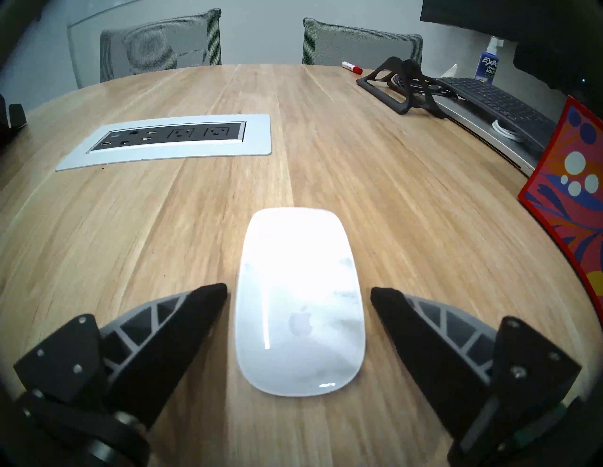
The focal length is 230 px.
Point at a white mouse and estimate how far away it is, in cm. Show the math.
Pixel: (299, 299)
Edges: (235, 302), (362, 302)
Apparent span = 362 - 235 = 127 px
True span ≈ 5.8 cm
Distance = focal length · true span / apparent span = 230 · 5.8 / 127 = 10.5 cm
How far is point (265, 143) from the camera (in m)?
0.245
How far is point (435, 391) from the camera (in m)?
0.061
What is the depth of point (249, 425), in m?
0.077
